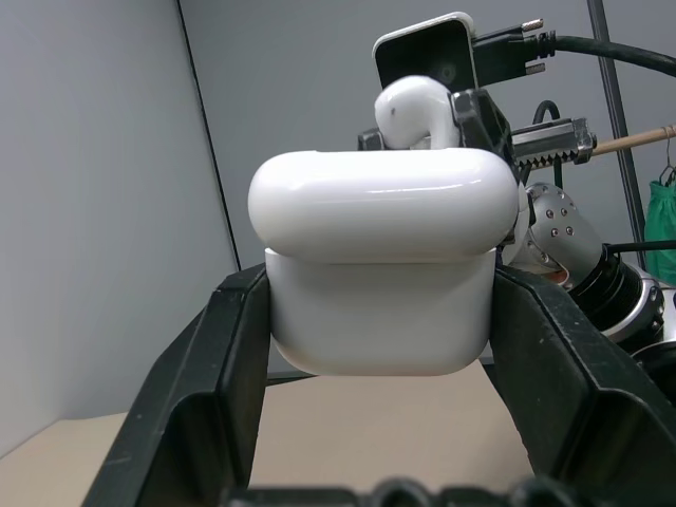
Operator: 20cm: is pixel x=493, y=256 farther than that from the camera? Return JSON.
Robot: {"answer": false}
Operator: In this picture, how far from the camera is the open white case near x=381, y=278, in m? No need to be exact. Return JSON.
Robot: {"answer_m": 0.09}
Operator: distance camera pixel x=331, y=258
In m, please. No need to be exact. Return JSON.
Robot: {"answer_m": 0.08}
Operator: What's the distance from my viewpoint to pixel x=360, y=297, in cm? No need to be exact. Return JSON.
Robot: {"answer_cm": 9}
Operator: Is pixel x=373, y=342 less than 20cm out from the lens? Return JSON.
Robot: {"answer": true}
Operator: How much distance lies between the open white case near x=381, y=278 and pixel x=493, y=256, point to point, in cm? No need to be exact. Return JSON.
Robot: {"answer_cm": 2}
